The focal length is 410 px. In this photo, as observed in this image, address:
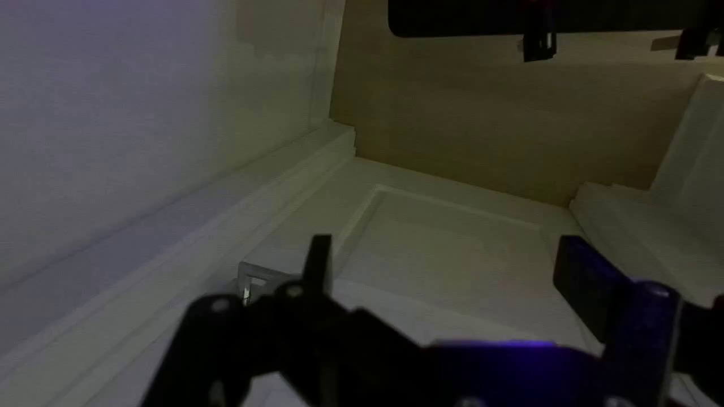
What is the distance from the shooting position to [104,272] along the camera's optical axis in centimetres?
48.6

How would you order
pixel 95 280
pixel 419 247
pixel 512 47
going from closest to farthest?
pixel 95 280, pixel 419 247, pixel 512 47

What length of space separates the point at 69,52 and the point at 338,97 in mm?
897

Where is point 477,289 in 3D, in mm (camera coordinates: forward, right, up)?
(739, 202, -149)

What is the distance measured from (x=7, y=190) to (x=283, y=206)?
1.548ft

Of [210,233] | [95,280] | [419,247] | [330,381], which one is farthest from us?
[419,247]

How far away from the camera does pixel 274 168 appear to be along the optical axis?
0.869 m

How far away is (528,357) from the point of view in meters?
0.092

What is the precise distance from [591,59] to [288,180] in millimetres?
854

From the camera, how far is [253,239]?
751 mm

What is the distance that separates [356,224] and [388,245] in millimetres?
100

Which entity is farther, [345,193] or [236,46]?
[345,193]

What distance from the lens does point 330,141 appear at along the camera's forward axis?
3.626 feet

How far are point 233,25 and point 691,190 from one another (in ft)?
3.628

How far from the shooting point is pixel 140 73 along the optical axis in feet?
1.827

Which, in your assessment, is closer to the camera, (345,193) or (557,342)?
(557,342)

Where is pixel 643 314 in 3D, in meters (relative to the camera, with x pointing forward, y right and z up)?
(0.098, 0.066, -0.026)

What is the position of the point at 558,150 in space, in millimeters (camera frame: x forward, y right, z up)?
(1187, 555, 157)

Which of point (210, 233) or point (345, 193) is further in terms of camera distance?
point (345, 193)

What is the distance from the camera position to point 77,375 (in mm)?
432

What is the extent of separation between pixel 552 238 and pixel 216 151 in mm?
783

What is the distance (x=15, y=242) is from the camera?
445 mm

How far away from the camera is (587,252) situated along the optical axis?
140 mm
